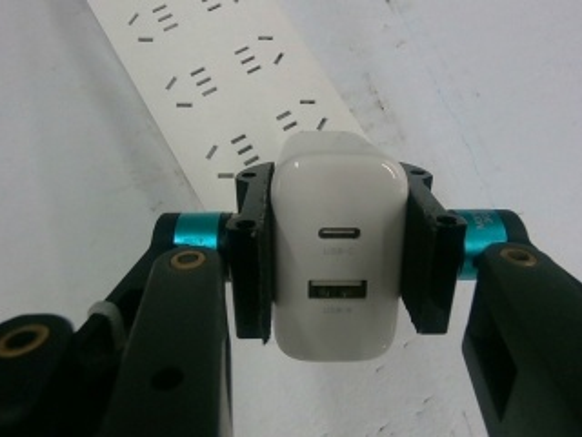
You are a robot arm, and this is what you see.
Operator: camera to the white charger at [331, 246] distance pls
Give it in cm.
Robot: The depth is 9.6 centimeters.
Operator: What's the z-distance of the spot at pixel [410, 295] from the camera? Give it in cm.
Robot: About 9.5 centimeters from the camera.
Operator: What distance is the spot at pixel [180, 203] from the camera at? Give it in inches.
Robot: Somewhere near 8.4 inches.
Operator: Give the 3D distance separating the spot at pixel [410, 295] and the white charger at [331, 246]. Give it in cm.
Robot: Roughly 2.2 centimeters.
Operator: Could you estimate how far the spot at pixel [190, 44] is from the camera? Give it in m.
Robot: Looks like 0.201 meters.
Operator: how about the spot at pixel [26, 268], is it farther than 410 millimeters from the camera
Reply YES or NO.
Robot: NO
